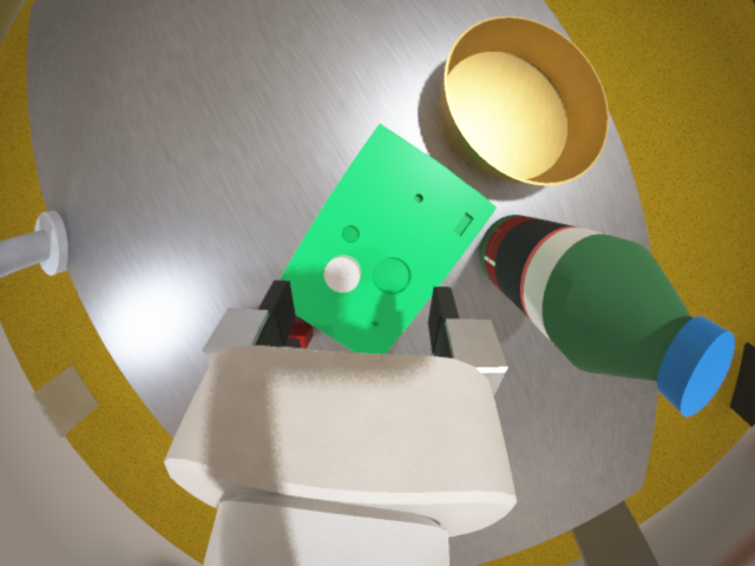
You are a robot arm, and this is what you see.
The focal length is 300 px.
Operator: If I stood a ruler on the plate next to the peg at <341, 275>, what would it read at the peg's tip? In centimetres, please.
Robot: 1.0 cm
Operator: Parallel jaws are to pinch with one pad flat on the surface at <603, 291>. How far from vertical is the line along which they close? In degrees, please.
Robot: 64°
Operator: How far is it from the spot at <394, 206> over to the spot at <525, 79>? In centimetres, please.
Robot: 15.4 cm
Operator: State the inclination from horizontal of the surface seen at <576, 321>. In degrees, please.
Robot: 64°
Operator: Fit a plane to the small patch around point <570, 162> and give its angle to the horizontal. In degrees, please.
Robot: 86°
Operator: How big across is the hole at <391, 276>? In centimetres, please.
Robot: 2.9 cm
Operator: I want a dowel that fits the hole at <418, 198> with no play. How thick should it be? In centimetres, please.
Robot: 0.7 cm
